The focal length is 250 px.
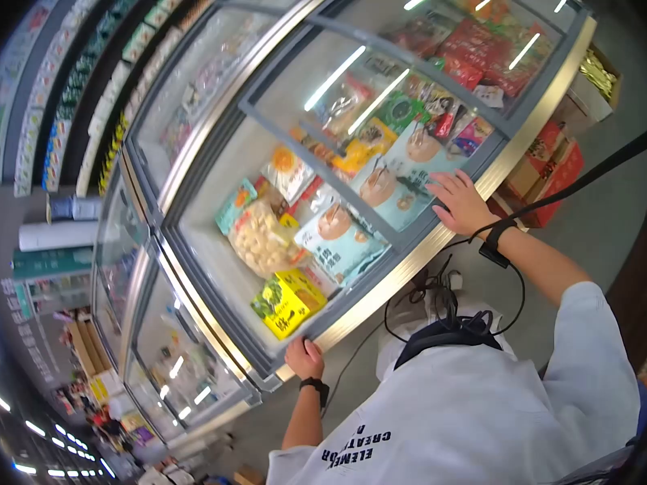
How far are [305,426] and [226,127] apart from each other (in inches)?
34.31

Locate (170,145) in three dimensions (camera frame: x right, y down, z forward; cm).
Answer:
(-87.0, -55.3, 114.0)

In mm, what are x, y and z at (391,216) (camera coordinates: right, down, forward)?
(186, -73, 665)

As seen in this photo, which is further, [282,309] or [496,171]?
[282,309]

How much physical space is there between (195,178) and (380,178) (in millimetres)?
629

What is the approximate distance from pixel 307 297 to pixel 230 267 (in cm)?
32.0

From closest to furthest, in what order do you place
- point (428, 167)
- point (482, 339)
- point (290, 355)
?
point (482, 339)
point (290, 355)
point (428, 167)

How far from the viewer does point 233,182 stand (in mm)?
922

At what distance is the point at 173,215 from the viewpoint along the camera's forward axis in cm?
82.8

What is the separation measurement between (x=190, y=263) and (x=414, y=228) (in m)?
0.75

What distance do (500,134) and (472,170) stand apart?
0.414ft

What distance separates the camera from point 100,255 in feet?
4.46

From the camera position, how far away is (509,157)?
0.40 meters

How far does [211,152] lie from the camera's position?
0.75 meters

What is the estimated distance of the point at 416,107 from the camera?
0.78 metres

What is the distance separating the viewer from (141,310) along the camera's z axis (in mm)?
1036

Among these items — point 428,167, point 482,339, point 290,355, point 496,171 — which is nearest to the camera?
point 482,339

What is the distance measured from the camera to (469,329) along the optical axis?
0.37m

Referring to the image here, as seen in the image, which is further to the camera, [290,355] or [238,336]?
[238,336]

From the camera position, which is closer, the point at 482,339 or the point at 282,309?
the point at 482,339

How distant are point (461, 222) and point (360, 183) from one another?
1.277 ft

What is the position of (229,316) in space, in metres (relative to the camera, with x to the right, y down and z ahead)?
(-0.311, 0.244, 0.755)

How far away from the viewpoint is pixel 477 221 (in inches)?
16.57
